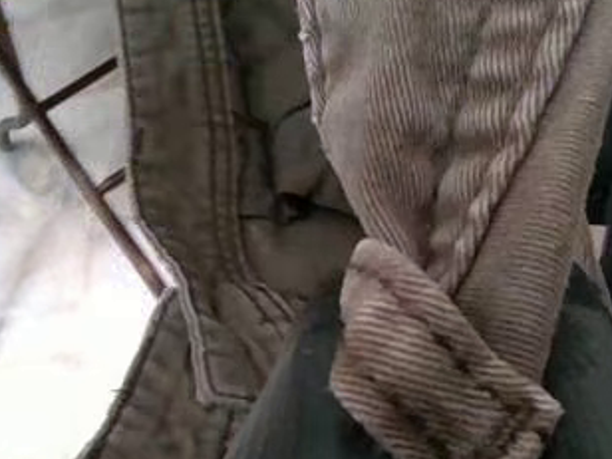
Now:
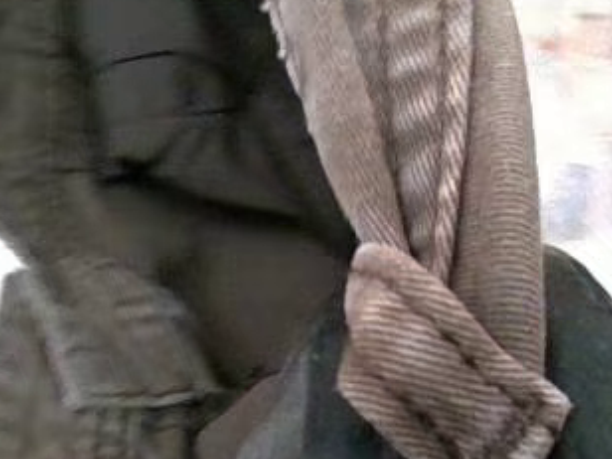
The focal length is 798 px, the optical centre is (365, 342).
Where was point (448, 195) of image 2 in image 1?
moved
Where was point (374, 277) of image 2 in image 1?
moved
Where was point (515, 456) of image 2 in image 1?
moved
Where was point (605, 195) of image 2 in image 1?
hidden
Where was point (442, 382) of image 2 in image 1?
moved
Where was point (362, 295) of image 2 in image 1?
moved
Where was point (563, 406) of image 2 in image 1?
on the gripper
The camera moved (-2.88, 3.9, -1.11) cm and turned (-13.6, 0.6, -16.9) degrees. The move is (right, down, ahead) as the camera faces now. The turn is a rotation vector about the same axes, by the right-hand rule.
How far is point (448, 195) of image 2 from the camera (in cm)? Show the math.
Match in image 1: it moved, so can't triangulate
Depth ≈ 7.0 cm
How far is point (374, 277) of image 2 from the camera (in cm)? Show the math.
Match in image 1: it moved, so can't triangulate
Depth ≈ 6.2 cm
